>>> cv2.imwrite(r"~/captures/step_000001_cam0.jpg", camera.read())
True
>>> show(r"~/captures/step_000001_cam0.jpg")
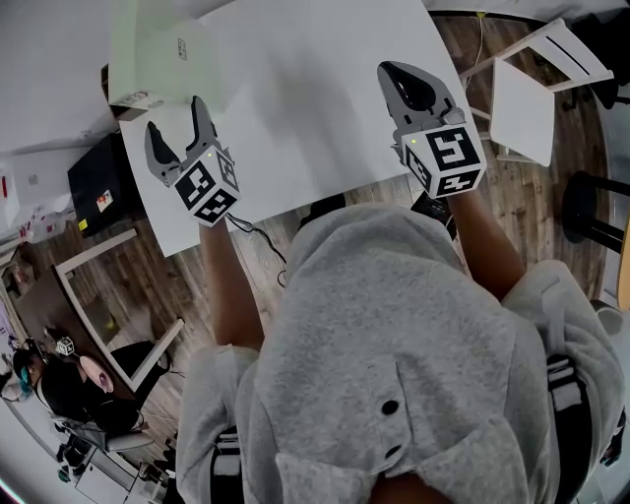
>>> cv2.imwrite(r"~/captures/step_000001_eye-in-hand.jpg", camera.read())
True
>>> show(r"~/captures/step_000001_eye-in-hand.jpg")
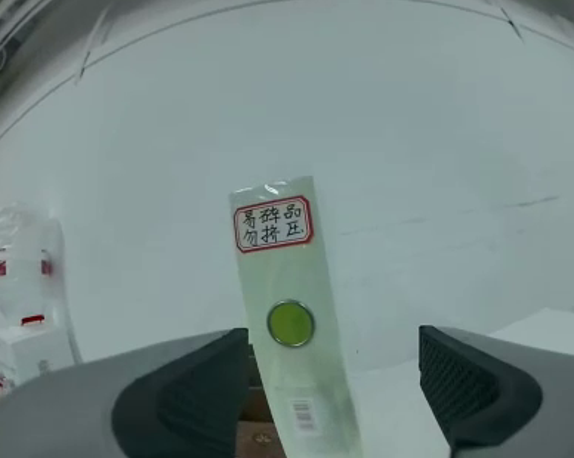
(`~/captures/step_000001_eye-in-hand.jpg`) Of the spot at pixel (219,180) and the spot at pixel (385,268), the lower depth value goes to the spot at pixel (385,268).
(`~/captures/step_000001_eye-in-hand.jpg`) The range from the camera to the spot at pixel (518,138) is 55cm.
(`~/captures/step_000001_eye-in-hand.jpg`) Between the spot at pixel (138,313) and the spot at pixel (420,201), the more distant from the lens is the spot at pixel (138,313).
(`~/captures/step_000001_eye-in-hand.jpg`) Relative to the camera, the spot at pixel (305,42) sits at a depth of 72cm.
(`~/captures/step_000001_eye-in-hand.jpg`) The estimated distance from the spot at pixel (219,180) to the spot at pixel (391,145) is 56cm.
